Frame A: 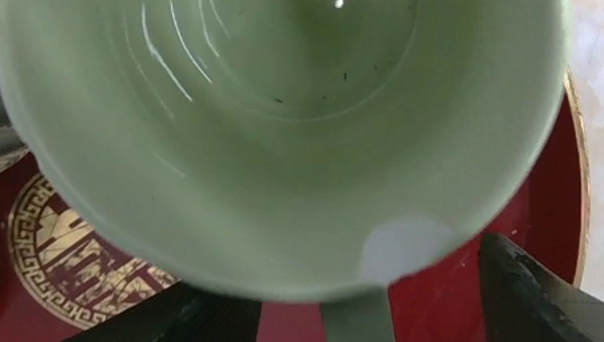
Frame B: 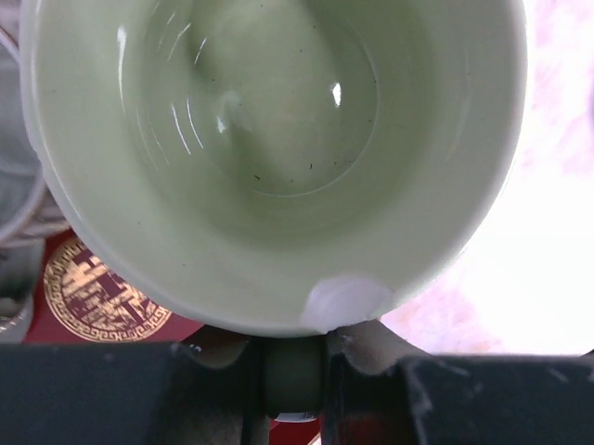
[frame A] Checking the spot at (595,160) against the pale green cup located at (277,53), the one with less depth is the pale green cup located at (277,53).
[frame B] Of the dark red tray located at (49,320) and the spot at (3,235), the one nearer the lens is the spot at (3,235).
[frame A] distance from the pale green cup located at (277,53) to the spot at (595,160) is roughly 12.7 centimetres
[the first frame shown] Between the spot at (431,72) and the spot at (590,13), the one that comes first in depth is the spot at (431,72).
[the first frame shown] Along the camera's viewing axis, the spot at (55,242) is 20.0 centimetres out.
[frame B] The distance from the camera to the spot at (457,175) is 9.5 centimetres.
